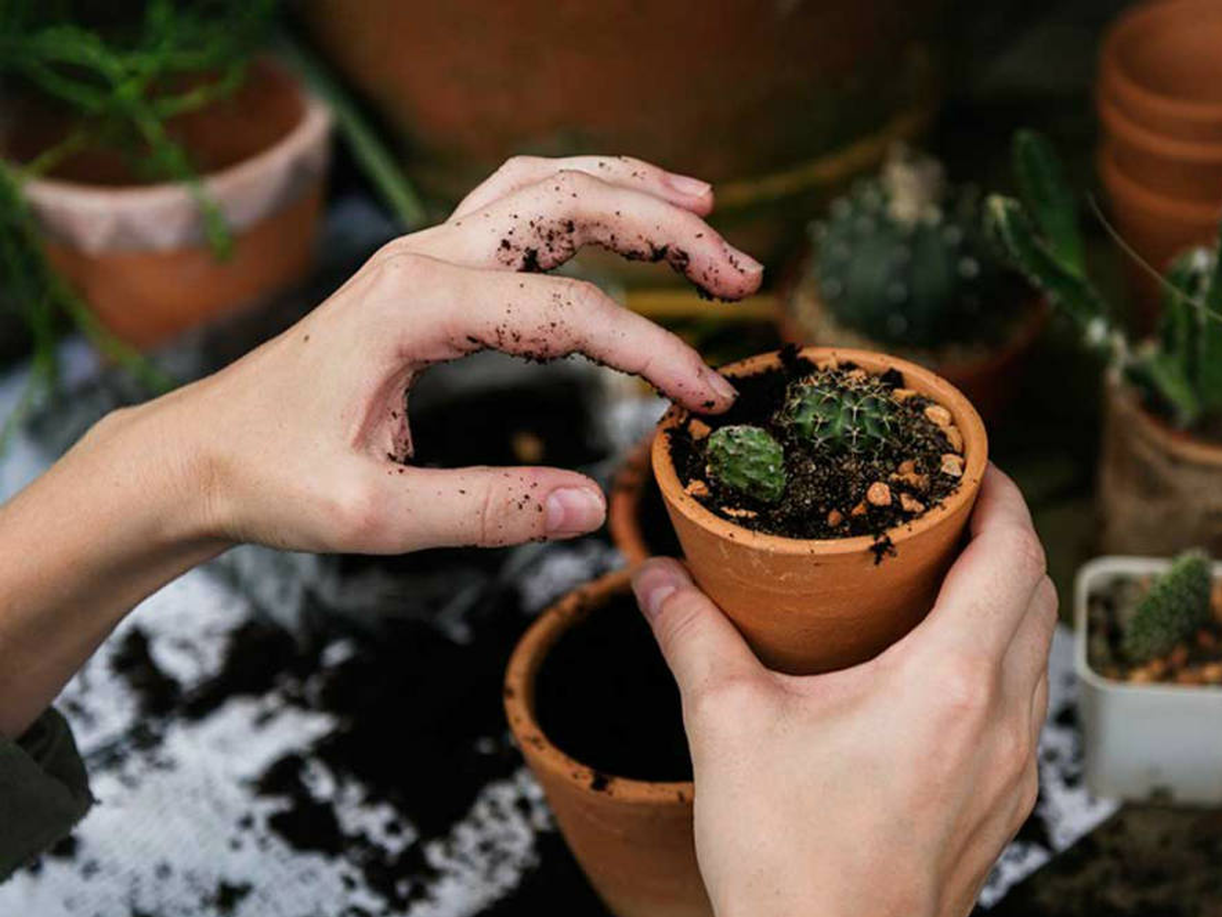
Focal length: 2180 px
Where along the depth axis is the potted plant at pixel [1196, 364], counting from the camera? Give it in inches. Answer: ~25.9 inches.
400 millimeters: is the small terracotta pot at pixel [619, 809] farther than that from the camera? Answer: Yes.
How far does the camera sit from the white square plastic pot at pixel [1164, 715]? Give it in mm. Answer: ~615 millimeters.
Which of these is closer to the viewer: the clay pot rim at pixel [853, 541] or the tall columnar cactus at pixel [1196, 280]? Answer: The clay pot rim.
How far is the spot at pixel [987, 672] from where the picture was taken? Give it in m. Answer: ~0.483 meters.
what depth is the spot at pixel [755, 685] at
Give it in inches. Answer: ~19.4 inches.
